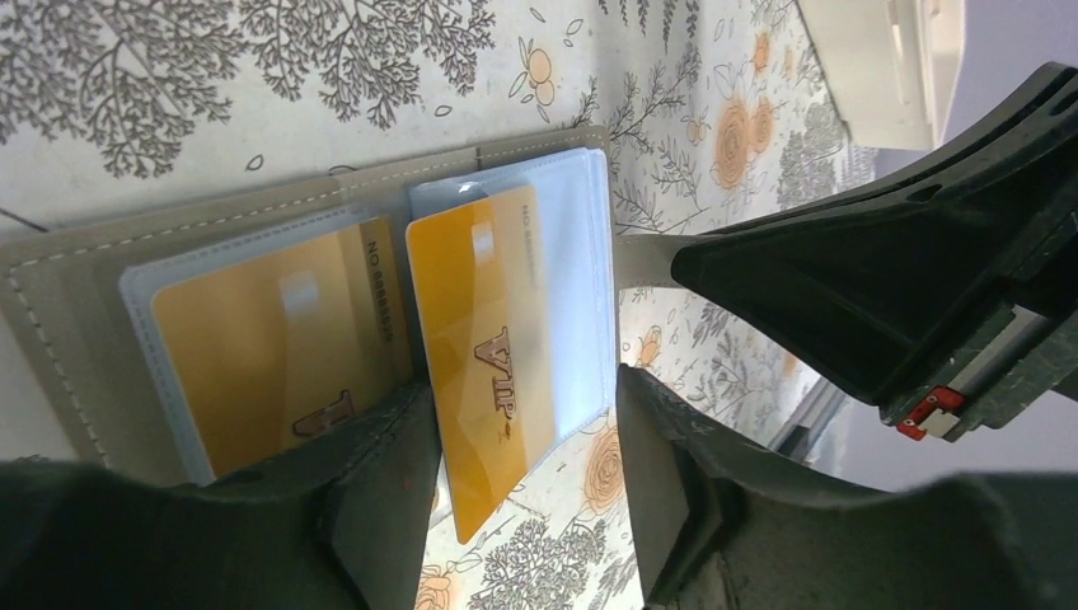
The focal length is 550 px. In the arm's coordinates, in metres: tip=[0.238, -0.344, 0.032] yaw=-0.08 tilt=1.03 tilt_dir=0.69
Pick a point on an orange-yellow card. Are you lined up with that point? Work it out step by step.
Orange-yellow card: at (473, 244)
Spot straight below the gripper: (509, 372)
Error right in the picture: about -0.015 m
Error up in the picture: about 0.037 m
Picture right, in the arm's axes = (cos(yaw), sin(yaw)) = (cos(-0.08), sin(-0.08)) = (0.997, -0.080)
Picture up, in the arm's axes = (-sin(yaw), cos(yaw)) = (0.080, 0.997)
Move = error right * picture right + error up * picture up = -0.015 * (0.997, -0.080) + 0.037 * (0.080, 0.997) = (-0.012, 0.038) m
New position = tip + move = (0.238, -0.344) + (-0.012, 0.038) = (0.226, -0.306) m
Distance to move = sqrt((-0.012)^2 + 0.038^2) = 0.040 m
Lined up (within 0.02 m)? 0.040 >= 0.02, so no
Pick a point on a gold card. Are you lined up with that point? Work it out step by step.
Gold card: at (282, 327)
Spot straight below the gripper: (509, 372)
Error right in the picture: about -0.061 m
Error up in the picture: about 0.025 m
Picture right, in the arm's axes = (cos(yaw), sin(yaw)) = (cos(-0.08), sin(-0.08)) = (0.997, -0.080)
Picture up, in the arm's axes = (-sin(yaw), cos(yaw)) = (0.080, 0.997)
Move = error right * picture right + error up * picture up = -0.061 * (0.997, -0.080) + 0.025 * (0.080, 0.997) = (-0.059, 0.030) m
New position = tip + move = (0.238, -0.344) + (-0.059, 0.030) = (0.179, -0.314) m
Distance to move = sqrt((-0.059)^2 + 0.030^2) = 0.066 m
Lined up (within 0.02 m)? 0.066 >= 0.02, so no
